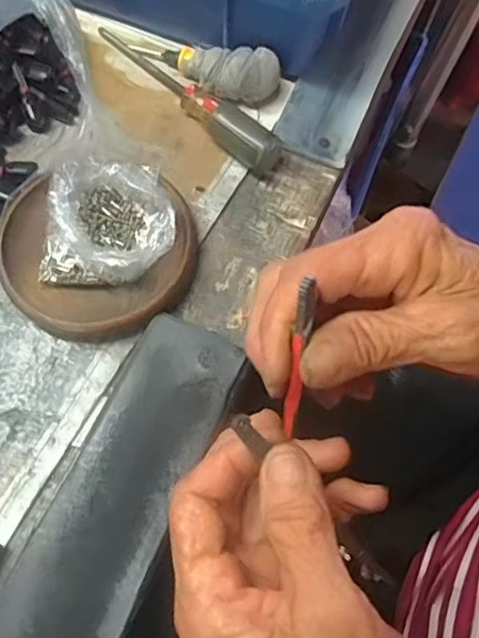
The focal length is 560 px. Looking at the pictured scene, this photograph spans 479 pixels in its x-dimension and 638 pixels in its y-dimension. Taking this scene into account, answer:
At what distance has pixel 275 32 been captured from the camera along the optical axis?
35.8cm

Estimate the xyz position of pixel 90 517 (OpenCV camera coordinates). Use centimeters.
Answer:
(-7.4, 9.8, 26.2)

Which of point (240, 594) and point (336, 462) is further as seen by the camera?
point (336, 462)

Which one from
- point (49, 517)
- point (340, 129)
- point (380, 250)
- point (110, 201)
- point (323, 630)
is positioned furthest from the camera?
point (340, 129)

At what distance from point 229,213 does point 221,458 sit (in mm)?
197

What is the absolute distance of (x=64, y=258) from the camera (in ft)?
1.015

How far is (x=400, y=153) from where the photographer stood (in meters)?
1.091

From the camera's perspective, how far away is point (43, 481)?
11.02 inches

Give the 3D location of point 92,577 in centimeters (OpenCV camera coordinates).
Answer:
(-7.0, 12.1, 25.0)

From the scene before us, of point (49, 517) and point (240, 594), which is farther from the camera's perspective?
point (49, 517)

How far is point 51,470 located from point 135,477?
0.158ft

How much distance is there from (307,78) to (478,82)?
3.096 ft

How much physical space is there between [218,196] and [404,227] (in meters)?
0.178

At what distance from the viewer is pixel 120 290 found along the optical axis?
318 millimetres

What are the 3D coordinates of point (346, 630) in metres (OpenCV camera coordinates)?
(0.028, 0.084, 0.151)

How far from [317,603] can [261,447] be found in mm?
53

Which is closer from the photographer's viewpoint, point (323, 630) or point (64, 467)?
point (323, 630)

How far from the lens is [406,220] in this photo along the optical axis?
0.657 ft

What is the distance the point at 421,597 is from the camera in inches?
12.62

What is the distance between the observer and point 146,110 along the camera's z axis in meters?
0.385

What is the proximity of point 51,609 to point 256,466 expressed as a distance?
0.440 ft

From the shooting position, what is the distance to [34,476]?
0.920 feet

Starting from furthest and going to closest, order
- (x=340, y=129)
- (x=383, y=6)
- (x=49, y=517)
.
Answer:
(x=383, y=6)
(x=340, y=129)
(x=49, y=517)
